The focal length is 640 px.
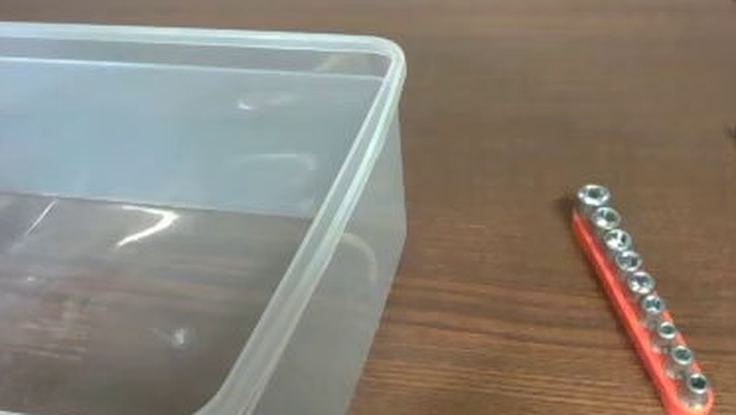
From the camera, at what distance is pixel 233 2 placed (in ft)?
1.877

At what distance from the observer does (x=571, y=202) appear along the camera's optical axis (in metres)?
0.325

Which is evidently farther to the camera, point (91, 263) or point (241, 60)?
point (91, 263)

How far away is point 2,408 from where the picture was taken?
0.954 ft

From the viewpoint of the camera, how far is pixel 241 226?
1.161ft

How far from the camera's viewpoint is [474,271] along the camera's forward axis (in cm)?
30.1

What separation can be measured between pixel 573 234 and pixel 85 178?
0.269 meters

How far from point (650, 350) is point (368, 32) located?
338mm

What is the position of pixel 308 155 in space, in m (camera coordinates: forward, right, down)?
(0.322, -0.027, -0.025)

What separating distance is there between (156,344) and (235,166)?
3.83 inches

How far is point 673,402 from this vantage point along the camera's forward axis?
22.3cm

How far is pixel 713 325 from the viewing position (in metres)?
0.254

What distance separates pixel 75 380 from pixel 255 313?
0.079 meters

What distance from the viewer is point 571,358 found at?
0.841 ft

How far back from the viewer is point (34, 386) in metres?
0.297

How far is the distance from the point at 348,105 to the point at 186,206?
130 millimetres

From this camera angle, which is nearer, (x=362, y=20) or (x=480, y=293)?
(x=480, y=293)

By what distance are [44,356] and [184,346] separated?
0.065 meters

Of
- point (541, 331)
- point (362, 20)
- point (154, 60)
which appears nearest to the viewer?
point (541, 331)

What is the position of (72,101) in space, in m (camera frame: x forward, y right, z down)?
(0.353, -0.148, -0.053)

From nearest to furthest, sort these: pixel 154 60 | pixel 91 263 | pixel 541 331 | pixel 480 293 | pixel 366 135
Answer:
pixel 366 135 < pixel 541 331 < pixel 480 293 < pixel 154 60 < pixel 91 263

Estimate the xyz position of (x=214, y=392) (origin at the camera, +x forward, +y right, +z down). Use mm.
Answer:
(277, -63, 78)

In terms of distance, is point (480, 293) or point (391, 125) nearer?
point (391, 125)
